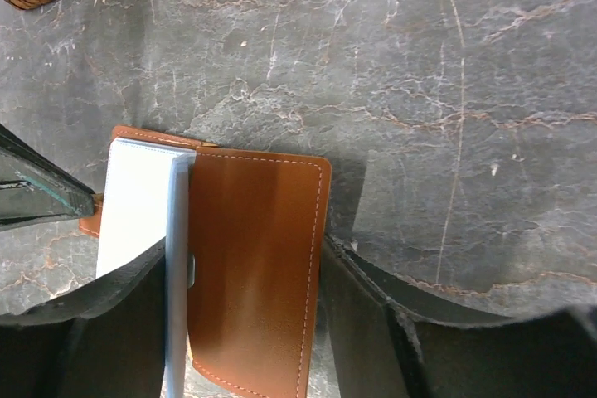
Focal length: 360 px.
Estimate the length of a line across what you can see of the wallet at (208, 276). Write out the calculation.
Actual size ≈ 9.8 cm
Edges: (198, 370), (222, 149)
Size in the image = √((222 - 198)² + (370 - 149)²) = 222 px
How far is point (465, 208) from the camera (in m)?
0.13
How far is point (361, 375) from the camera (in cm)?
9.0
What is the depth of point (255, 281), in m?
0.14
